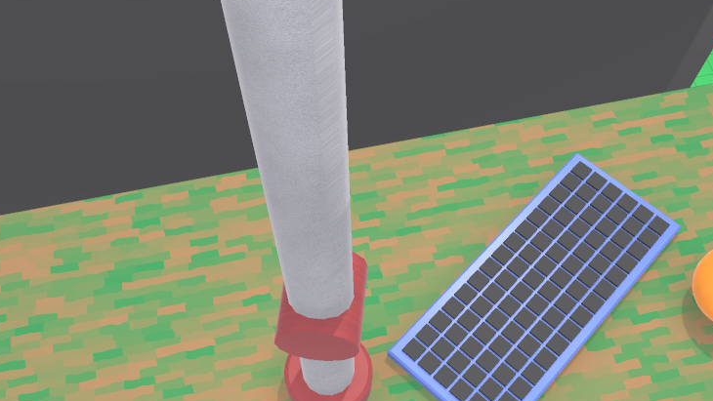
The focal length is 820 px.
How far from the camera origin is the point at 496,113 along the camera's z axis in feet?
4.94

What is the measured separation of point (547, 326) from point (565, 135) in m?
0.23

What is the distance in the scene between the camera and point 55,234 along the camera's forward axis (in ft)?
2.73

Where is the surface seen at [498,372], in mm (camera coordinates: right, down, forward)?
(130, 158, 746)

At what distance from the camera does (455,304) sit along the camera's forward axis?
2.554ft

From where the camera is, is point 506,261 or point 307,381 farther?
point 506,261

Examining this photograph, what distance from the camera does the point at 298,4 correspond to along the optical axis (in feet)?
0.95

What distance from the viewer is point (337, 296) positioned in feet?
1.74

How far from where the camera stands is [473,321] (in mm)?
770

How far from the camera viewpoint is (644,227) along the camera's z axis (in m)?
0.82

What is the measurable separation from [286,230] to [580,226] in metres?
0.46

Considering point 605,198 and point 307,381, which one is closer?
point 307,381

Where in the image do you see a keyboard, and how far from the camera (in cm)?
[532, 298], 78.2 cm

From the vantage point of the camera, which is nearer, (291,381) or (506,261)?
(291,381)

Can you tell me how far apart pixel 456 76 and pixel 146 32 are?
519mm

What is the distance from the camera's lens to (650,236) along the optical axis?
0.81 metres

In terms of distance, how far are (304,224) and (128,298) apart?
0.42 meters

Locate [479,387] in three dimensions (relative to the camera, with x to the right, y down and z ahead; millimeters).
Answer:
(112, 171, 742)
